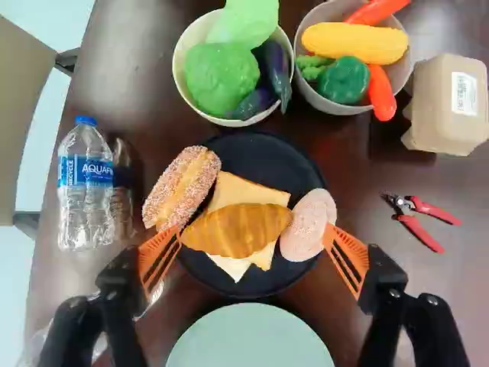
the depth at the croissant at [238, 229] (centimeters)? Approximately 21.0 centimeters
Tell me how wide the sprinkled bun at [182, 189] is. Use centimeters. Approximately 6.0 centimeters
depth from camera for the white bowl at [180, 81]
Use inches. Approximately 9.7 inches
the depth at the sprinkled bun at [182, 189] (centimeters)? Approximately 23.2 centimeters
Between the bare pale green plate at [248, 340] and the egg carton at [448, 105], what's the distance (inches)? Approximately 17.2 inches
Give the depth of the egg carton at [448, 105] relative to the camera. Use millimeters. Approximately 236 millimeters
